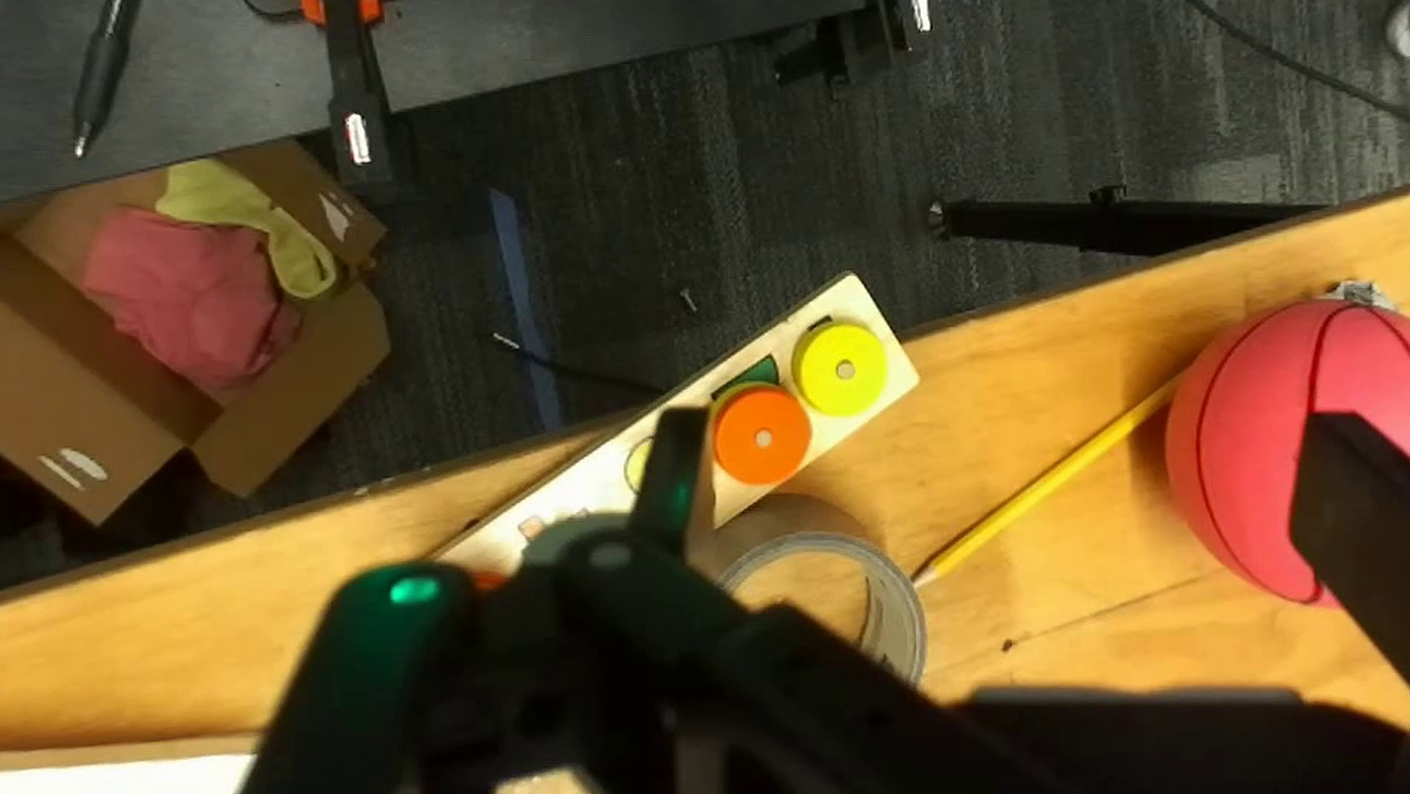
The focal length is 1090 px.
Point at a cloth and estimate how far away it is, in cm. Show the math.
Position in the image: (176, 273)
Edge pixels: (146, 347), (241, 228)
Size in pixels = sqrt((241 - 146)^2 + (347 - 228)^2) = 152 px
Real size: about 15.4 cm
Distance = focal length * real size / size in pixels = 1090 * 15.4 / 152 = 110.4 cm
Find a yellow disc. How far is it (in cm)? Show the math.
Position in the image: (839, 367)
Edge pixels: (794, 369), (887, 369)
Size in pixels = 887 - 794 = 93 px
Real size: about 3.6 cm
Distance = focal length * real size / size in pixels = 1090 * 3.6 / 93 = 42.2 cm
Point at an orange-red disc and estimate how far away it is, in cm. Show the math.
Position in the image: (760, 435)
Edge pixels: (762, 384), (762, 484)
Size in pixels = 484 - 384 = 100 px
Real size: about 3.7 cm
Distance = focal length * real size / size in pixels = 1090 * 3.7 / 100 = 40.3 cm
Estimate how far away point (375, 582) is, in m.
0.107
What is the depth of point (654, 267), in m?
1.276
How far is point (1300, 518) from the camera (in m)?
0.160
